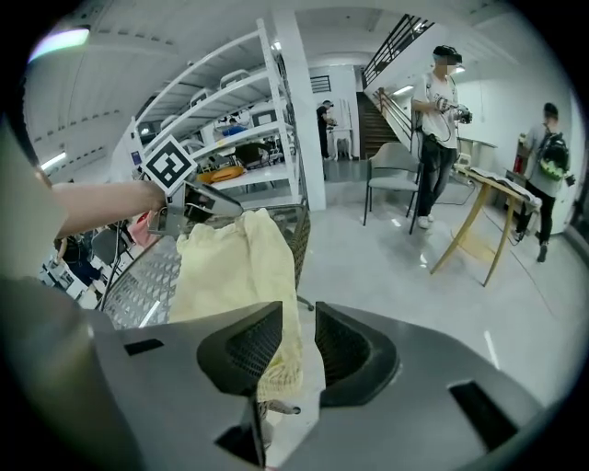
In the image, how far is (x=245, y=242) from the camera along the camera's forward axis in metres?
0.277

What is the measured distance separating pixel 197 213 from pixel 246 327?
9.69 inches

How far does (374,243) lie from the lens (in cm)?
116.4

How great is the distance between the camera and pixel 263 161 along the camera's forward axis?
6.313ft

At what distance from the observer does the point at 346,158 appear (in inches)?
132.77

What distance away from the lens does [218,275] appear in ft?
0.756

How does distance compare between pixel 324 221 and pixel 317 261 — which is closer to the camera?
pixel 317 261

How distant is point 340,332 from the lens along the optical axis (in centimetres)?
6.9

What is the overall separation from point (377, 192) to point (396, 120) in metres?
3.387

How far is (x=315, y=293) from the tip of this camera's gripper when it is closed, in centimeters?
88.1

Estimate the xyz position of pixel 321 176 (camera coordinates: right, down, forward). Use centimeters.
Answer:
(29.8, -68.0, 151.9)

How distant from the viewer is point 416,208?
103.0 centimetres

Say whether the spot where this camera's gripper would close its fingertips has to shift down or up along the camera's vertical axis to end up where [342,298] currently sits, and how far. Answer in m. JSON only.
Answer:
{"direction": "down", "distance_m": 0.359}

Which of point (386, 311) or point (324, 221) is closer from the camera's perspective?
point (386, 311)

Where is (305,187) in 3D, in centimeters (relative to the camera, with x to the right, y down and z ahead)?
(11.4, -58.4, 164.0)

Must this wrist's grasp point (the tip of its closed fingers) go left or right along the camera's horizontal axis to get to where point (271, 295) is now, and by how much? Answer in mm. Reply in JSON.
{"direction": "left", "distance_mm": 24}

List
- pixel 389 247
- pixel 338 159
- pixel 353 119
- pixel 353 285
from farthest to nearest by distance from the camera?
pixel 338 159, pixel 353 119, pixel 389 247, pixel 353 285

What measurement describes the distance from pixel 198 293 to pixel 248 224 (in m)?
0.160

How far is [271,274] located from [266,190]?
2043 mm

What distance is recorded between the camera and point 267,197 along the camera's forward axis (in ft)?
6.237

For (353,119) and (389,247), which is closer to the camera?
(389,247)

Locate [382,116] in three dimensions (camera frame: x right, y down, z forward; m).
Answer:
(2.829, -3.890, 3.293)

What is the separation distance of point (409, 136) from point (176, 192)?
474.2 cm

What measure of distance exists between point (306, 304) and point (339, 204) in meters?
1.413

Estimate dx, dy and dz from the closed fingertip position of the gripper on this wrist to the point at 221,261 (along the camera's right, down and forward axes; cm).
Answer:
(-13.7, -0.2, 14.3)

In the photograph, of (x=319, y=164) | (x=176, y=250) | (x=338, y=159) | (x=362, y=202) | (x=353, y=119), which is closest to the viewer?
(x=176, y=250)

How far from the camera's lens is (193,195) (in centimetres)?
20.3
